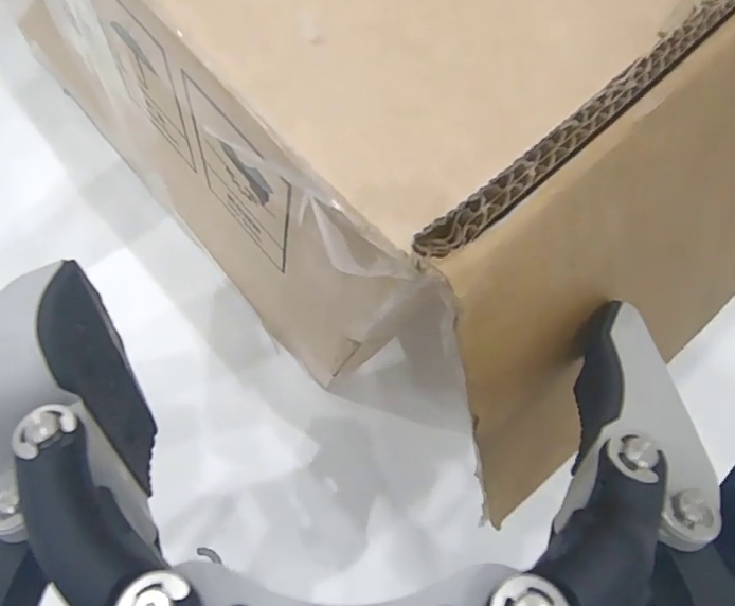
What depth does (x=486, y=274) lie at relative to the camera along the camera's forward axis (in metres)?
0.087

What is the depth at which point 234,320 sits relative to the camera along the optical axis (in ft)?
0.766

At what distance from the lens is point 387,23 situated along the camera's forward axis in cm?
9.4

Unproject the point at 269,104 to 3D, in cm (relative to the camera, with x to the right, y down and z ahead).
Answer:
(-1.7, -3.5, 8.6)

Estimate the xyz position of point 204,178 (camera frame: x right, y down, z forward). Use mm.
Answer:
(-45, -35, 138)

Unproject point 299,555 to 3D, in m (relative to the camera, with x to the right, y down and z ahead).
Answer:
(-0.028, 0.104, 0.211)

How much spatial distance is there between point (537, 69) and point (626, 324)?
5.9cm

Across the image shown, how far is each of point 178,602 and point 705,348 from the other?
11.36 inches

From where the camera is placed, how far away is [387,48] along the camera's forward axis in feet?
0.302

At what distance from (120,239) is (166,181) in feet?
0.217

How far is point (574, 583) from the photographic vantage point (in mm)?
66

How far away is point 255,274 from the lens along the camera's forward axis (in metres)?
0.170

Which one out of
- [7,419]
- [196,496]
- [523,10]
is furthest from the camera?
[196,496]

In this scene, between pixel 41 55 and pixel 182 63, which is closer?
pixel 182 63

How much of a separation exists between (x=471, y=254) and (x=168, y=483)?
0.183 meters

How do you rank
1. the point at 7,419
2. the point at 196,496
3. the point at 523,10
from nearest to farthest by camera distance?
1. the point at 7,419
2. the point at 523,10
3. the point at 196,496

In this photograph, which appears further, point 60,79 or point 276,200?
point 60,79

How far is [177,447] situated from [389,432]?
0.304 ft

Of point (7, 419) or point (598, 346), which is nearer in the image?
point (7, 419)

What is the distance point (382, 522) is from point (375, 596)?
2.9cm

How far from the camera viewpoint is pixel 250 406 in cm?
22.4

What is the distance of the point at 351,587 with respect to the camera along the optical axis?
212 mm

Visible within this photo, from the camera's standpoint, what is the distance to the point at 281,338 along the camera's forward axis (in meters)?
0.211
